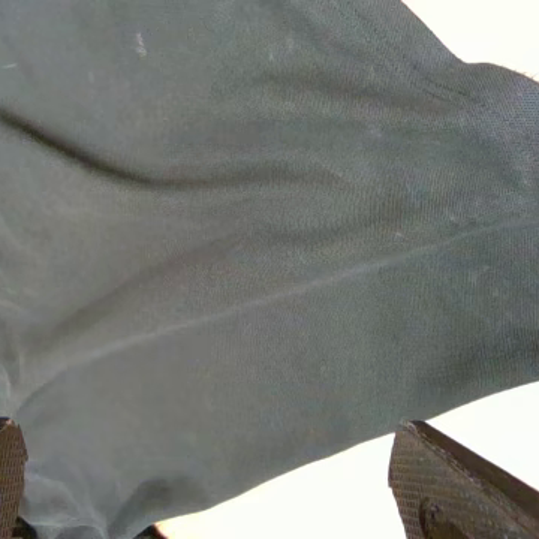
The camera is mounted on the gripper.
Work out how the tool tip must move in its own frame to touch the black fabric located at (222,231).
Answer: 0.7 cm to the right, 2.2 cm down, 17.9 cm forward
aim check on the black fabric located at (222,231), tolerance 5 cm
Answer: yes
